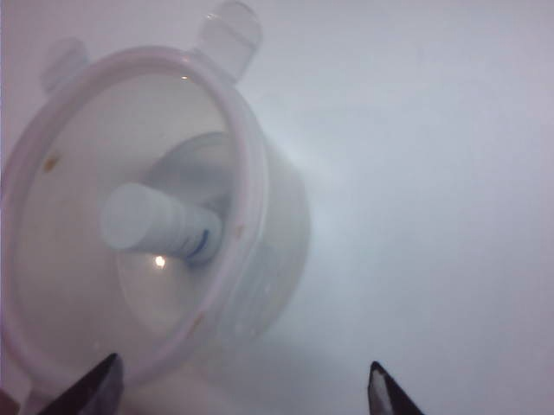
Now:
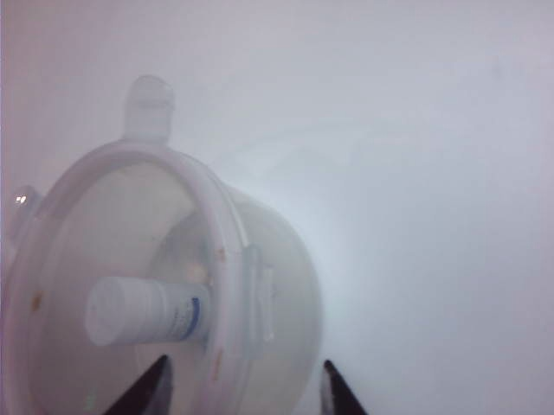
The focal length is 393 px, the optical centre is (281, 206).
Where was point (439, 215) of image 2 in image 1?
[369, 165]
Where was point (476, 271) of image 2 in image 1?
[398, 208]
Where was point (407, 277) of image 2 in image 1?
[343, 217]
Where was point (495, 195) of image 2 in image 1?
[413, 147]
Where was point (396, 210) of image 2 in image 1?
[334, 162]
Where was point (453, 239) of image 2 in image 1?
[380, 183]
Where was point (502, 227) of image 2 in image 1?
[418, 172]
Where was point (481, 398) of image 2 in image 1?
[400, 308]
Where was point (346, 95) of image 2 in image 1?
[293, 64]
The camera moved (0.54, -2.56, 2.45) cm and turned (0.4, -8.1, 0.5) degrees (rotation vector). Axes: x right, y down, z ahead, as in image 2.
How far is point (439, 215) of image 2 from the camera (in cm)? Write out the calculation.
In image 1: (369, 165)
Lens distortion: small
Corrected for the turn = (369, 165) rotated by (-0.4, 8.1, -0.5) degrees = (429, 165)
Shift in y = 165 − 215 = -50 px
Pixels from centre = 165 − 206 = -41 px
Depth = (focal length × move down − pixels from centre × move ahead) / shift = (393 × (-2.56) − (-41) × 2.45) / (-50) = (-1006.08 − (-100.45)) / (-50) = -905.63 / (-50) = 18.1 cm
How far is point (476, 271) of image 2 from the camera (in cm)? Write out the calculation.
In image 1: (398, 208)
Lens distortion: small
Corrected for the turn = (398, 208) rotated by (-0.4, 8.1, -0.5) degrees = (462, 210)
Shift in y = 210 − 271 = -61 px
Pixels from centre = 210 − 206 = 4 px
Depth = (focal length × move down − pixels from centre × move ahead) / shift = (393 × (-2.56) − 4 × 2.45) / (-61) = (-1006.08 − 9.8) / (-61) = -1015.88 / (-61) = 16.7 cm
